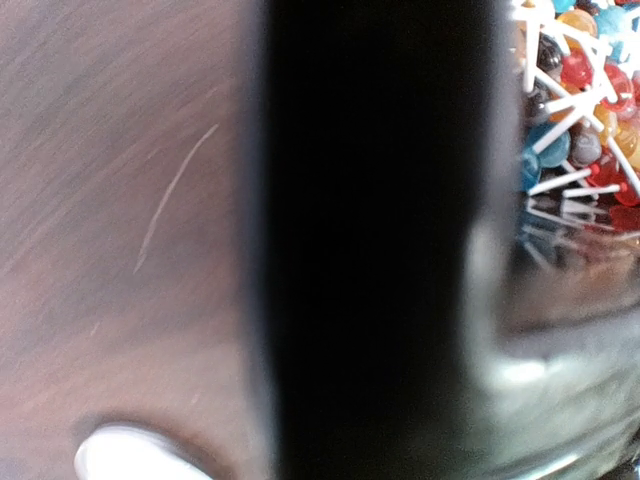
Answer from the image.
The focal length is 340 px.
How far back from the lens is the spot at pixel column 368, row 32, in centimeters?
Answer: 9.1 cm
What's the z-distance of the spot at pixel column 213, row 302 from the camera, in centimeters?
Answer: 11.2 cm
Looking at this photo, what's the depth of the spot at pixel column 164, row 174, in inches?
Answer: 3.9 in
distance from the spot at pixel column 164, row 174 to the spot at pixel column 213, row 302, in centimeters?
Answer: 4.7 cm
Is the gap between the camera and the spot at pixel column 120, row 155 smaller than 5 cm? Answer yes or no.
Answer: no
